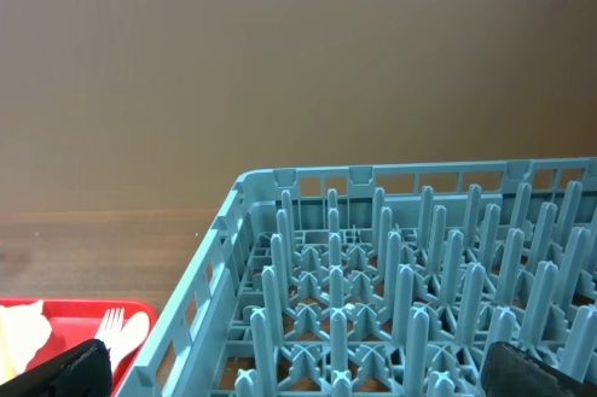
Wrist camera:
Prompt: Based on the image, should the gripper go right or left to line up with the white fork @ (111, 325)?
Response: left

Prompt: Need to move the gripper away from the red tray @ (74, 314) — which way sideways should it go?
Response: right

Prompt: Does a forward move of 0.13 meters leave the gripper's fingertips short of the red tray @ (74, 314)?
Response: yes

